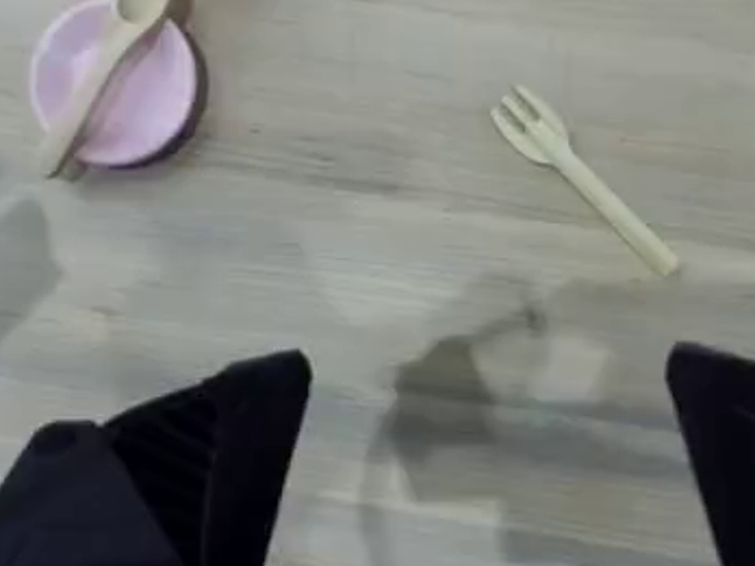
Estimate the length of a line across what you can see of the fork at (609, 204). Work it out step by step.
Real span ≈ 11.4 cm
Opposite edges: (501, 97), (676, 271)
Span in pixels = √((676 − 501)² + (271 − 97)²) = 247 px
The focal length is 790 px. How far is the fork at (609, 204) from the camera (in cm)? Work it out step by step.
Depth = focal length × real span / span in pixels = 790 × 11.4 / 247 = 36.5 cm
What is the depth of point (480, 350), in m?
0.37
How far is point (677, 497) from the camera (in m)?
0.37
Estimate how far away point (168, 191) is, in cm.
37.9
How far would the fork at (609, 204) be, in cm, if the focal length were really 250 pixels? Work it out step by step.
Depth = focal length × real span / span in pixels = 250 × 11.4 / 247 = 11.5 cm
